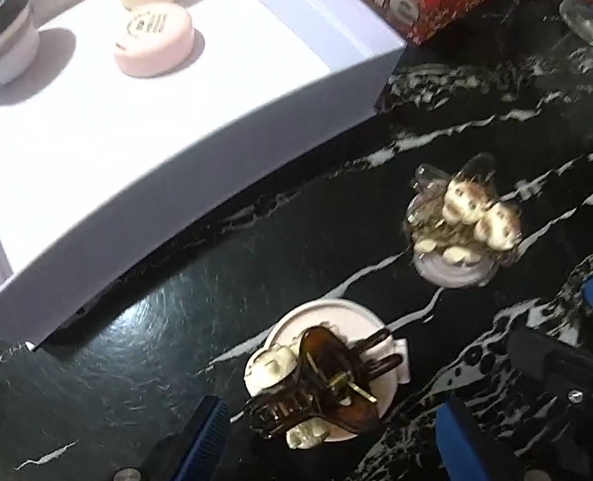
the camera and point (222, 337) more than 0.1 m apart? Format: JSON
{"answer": true}
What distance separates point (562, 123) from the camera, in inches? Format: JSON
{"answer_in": 9.6}
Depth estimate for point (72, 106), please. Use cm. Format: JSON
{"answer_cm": 18.8}
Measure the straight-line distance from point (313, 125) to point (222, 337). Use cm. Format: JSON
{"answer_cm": 10.7}
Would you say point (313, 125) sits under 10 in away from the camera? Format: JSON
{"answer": true}
